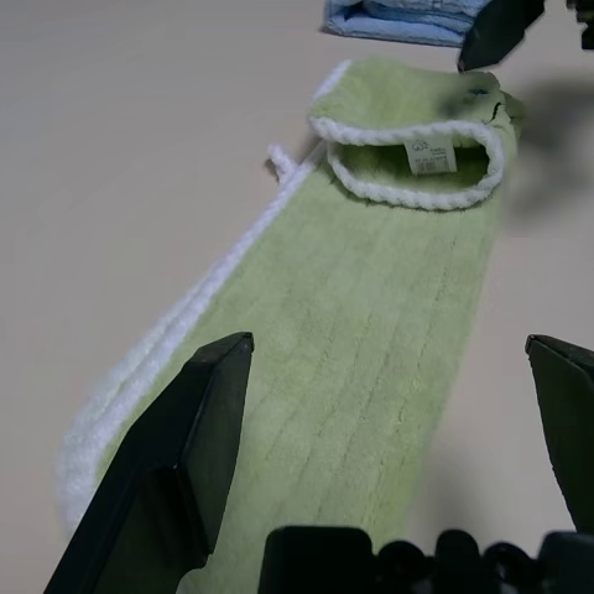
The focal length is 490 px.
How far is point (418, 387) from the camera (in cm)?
20.7
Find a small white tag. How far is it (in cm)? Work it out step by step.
Location: (425, 152)
Edges: (409, 158), (454, 153)
Size in pixels = √((454 - 409)² + (158 - 153)²) = 45 px
Actual size ≈ 2.6 cm
Distance = focal length × actual size / size in pixels = 490 × 2.6 / 45 = 28.3 cm
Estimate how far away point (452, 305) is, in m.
0.238
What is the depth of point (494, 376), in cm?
21.2
